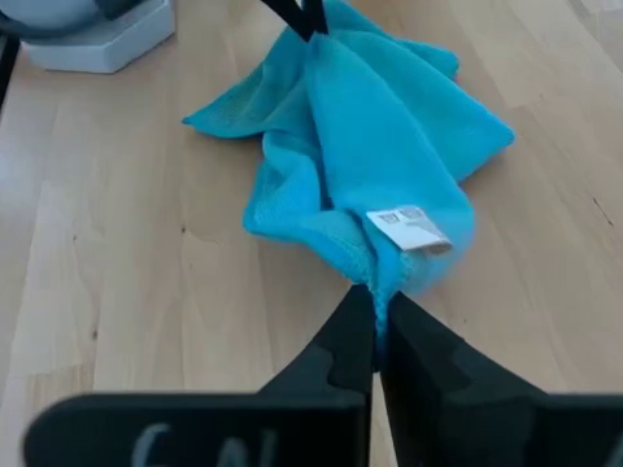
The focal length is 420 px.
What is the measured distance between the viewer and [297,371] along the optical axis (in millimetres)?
63

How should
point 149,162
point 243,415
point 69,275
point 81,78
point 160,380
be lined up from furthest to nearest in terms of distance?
point 81,78, point 149,162, point 69,275, point 160,380, point 243,415

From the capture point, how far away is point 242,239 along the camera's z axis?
26.2cm

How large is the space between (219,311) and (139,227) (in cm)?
8.4

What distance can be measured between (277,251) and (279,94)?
0.117m

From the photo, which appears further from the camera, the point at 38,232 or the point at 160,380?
the point at 38,232

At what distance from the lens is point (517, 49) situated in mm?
319

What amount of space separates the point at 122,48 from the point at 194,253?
7.82 inches

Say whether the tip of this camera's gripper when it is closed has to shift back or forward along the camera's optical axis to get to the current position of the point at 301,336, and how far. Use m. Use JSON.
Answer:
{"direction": "forward", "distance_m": 0.118}

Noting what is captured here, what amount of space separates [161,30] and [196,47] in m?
0.032

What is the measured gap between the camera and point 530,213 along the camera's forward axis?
24.6 centimetres

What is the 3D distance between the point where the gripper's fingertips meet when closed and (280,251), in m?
0.151

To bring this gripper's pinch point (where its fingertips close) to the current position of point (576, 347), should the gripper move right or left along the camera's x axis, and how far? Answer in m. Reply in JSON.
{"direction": "right", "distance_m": 0.118}

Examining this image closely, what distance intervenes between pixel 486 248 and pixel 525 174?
63 millimetres

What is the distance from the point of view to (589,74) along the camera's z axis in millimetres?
298

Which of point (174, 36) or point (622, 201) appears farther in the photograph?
point (174, 36)

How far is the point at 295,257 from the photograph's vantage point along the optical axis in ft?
0.824

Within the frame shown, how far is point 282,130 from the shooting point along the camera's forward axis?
26.5 centimetres

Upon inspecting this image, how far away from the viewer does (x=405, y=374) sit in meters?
0.072

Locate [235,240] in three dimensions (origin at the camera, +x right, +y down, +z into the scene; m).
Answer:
(-0.046, 0.004, 0.262)

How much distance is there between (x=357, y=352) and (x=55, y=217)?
0.283 meters

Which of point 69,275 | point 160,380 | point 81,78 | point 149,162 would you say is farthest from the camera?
point 81,78

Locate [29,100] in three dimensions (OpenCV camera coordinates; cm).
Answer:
(-22.6, -10.7, 35.2)

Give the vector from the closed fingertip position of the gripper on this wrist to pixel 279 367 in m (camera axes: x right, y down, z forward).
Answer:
(-0.034, 0.051, 0.111)

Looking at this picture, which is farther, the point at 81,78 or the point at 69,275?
the point at 81,78

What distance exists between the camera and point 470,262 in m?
0.235

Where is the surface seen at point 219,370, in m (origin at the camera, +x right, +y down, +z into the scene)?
(-0.047, 0.071, 0.223)
